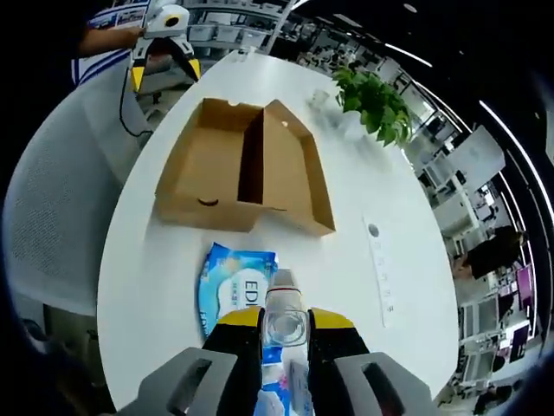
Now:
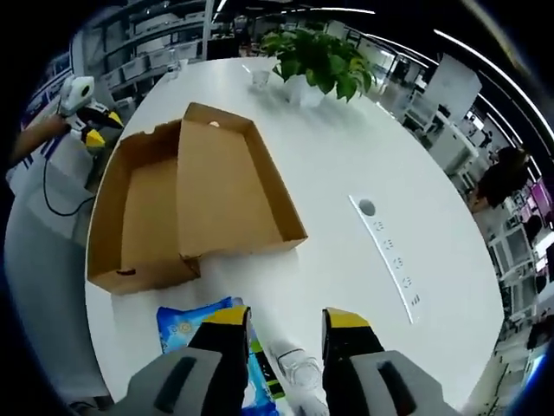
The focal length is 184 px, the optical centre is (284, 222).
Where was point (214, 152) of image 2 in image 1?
[284, 145]
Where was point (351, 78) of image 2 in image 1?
[393, 128]
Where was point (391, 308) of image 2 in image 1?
[373, 306]
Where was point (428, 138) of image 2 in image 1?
[437, 197]
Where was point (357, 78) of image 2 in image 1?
[397, 129]
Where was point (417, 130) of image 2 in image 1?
[430, 187]
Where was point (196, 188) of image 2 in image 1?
[273, 166]
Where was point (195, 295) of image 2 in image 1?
[239, 245]
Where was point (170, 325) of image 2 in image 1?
[220, 258]
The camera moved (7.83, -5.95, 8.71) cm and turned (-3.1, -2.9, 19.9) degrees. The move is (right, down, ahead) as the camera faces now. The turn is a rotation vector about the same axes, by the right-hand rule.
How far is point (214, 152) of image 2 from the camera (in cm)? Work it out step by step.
Match in image 1: (284, 145)
Lens distortion: too large to triangulate
Estimated depth ≈ 28.5 cm
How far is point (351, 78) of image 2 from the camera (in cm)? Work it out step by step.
Match in image 1: (393, 128)
Lens distortion: too large to triangulate
Estimated depth ≈ 37.7 cm
